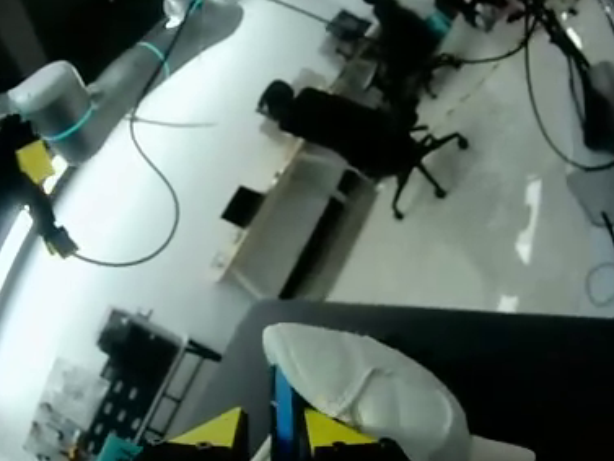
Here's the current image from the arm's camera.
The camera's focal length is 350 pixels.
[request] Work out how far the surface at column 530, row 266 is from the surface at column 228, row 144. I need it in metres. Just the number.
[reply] 2.84
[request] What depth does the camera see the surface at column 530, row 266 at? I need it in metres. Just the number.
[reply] 1.02
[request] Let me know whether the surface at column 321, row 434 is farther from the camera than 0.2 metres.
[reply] no
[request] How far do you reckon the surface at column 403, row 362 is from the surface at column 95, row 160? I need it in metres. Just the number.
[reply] 3.46
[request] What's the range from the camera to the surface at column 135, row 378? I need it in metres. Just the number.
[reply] 2.23
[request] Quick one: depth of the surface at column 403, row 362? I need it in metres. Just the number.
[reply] 0.12
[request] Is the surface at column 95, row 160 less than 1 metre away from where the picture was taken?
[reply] no
